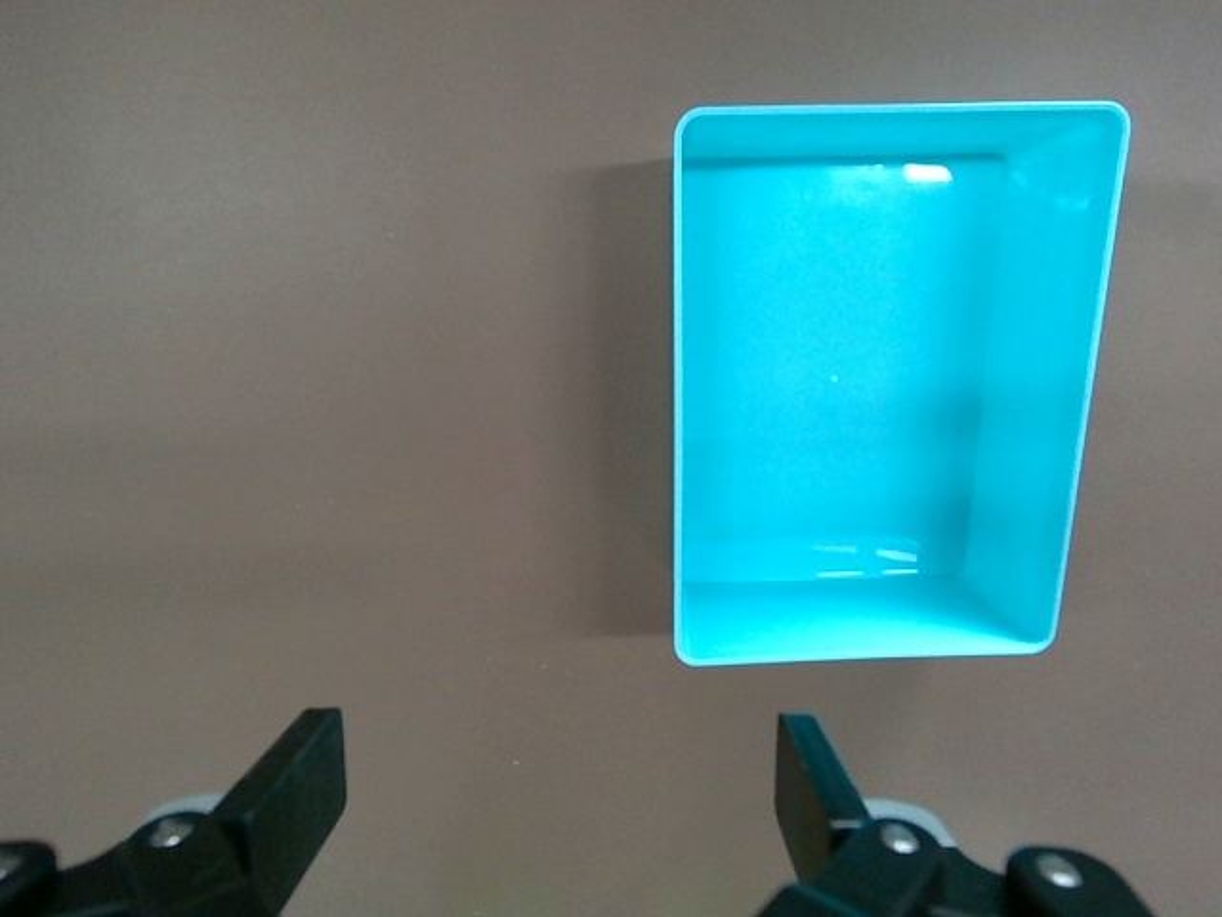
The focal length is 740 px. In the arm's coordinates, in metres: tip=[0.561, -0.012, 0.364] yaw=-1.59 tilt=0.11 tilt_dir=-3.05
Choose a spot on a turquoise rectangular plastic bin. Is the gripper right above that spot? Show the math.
Turquoise rectangular plastic bin: at (892, 266)
Going straight down, the gripper lands at: (588, 428)
Offset right in the picture ≈ 0.207 m
Offset up in the picture ≈ 0.108 m
Picture right, in the arm's axes = (cos(yaw), sin(yaw)) = (cos(-1.59), sin(-1.59)) = (-0.019, -1.000)
Picture up, in the arm's axes = (-sin(yaw), cos(yaw)) = (1.000, -0.019)
Move = offset right · picture right + offset up · picture up = 0.207 · (-0.019, -1.000) + 0.108 · (1.000, -0.019) = (0.104, -0.209) m
Target = tip + move = (0.561, -0.012) + (0.104, -0.209) = (0.665, -0.221) m
Length of the move = √(0.104² + (-0.209)²) = 0.233 m
Lined up (within 0.02 m)? 0.233 ≥ 0.02, so no
